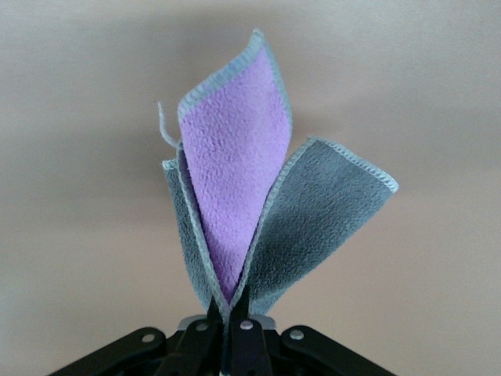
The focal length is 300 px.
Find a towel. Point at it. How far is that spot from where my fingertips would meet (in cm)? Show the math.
Where the fingertips would meet: pixel (232, 299), depth ≈ 16.4 cm
Towel: pixel (260, 219), depth ≈ 17.9 cm
Ahead = object depth - fingertip depth = 17.9 - 16.4 = 1.5 cm
Right of the fingertips ≈ 1.5 cm
Down from the fingertips ≈ -4.2 cm
Distance = √(ahead² + right² + down²) = √(1.5² + 1.5² + (-4.2)²) = 4.7 cm
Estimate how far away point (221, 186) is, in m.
0.162
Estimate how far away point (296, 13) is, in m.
0.251
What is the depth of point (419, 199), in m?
0.327
